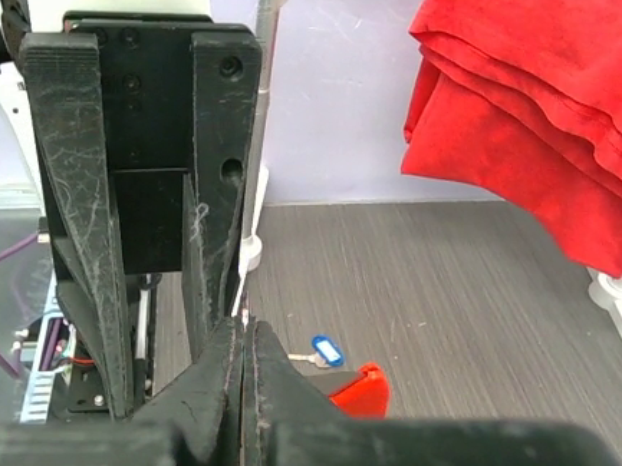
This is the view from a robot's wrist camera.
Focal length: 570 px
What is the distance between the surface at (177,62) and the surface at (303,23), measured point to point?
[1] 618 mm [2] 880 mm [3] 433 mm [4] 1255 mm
1
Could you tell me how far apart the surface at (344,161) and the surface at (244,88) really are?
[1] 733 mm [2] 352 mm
1
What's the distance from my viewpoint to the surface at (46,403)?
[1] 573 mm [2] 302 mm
1
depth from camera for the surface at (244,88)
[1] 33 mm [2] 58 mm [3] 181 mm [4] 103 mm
3
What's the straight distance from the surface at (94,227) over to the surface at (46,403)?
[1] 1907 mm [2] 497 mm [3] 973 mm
2
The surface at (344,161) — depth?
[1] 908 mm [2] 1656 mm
1
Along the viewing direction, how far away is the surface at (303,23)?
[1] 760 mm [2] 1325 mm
1
